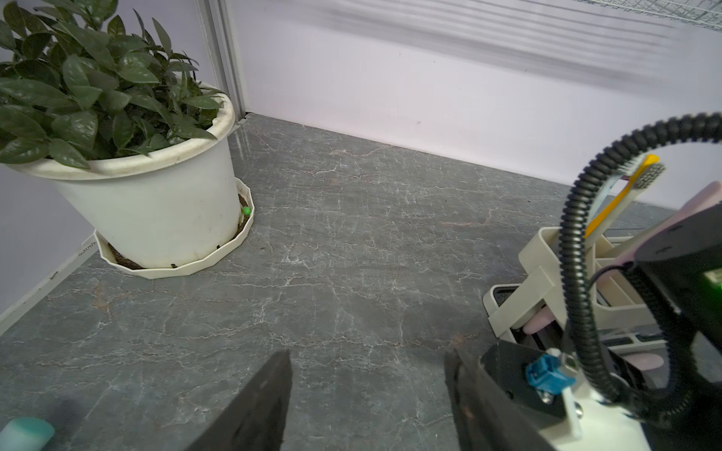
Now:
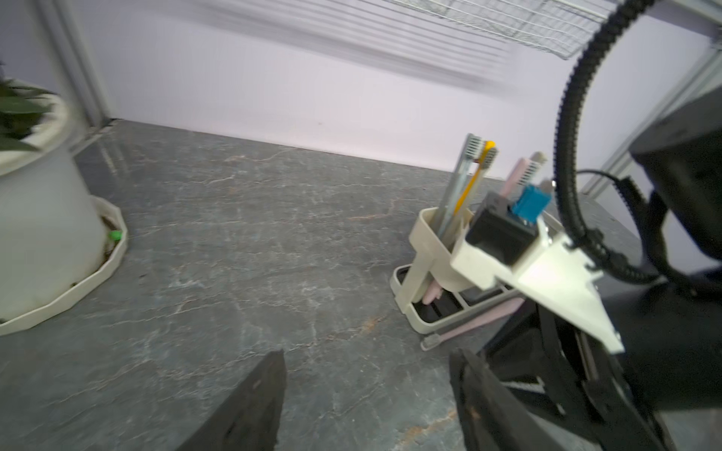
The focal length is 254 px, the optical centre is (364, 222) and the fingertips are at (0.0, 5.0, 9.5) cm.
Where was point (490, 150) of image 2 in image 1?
[653, 166]
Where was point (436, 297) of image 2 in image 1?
[542, 328]
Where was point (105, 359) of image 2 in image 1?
[234, 312]
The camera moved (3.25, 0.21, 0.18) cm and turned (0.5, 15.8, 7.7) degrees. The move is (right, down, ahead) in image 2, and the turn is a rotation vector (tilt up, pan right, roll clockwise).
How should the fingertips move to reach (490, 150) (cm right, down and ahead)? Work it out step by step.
Same point in image 1: (653, 166)
Lens distortion: small
With the camera's turn undone = (653, 166) rotated by (-0.5, -15.8, -7.7) degrees = (521, 154)
Disparity in x = 521 - 490 = 31 px
Pixels from centre = 521 - 364 = 157 px
Depth = (focal length · move right - pixels from centre · move ahead) / disparity = (254 · 3.25 - 157 · 0.18) / 31 = (825.5 - 28.26) / 31 = 797.24 / 31 = 25.7 cm
Right of the camera ≈ 12.8 cm
Down from the camera ≈ -6.9 cm
From the fingertips = (right, down, depth) - fingertips = (12.8, -6.9, 25.7) - (0.0, 5.0, 9.5) = (12.8, -11.9, 16.2) cm
If I closed now, would that point be between the fingertips? no
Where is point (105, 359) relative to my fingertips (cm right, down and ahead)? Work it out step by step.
Same point in image 1: (234, 312)
Lens distortion: small
With the camera's turn undone = (234, 312) rotated by (-0.5, -15.8, -7.7) degrees = (145, 359)
Disparity in x = 145 - 105 = 40 px
Pixels from centre = 145 - 364 = -219 px
Depth = (focal length · move right - pixels from centre · move ahead) / disparity = (254 · 3.25 - (-219) · 0.18) / 40 = (825.5 - (-39.42)) / 40 = 864.92 / 40 = 21.6 cm
Right of the camera ≈ -22.1 cm
Down from the camera ≈ 11.0 cm
From the fingertips = (right, down, depth) - fingertips = (-22.1, 11.0, 21.6) - (0.0, 5.0, 9.5) = (-22.1, 6.0, 12.1) cm
If I closed now, would that point be between the fingertips? no
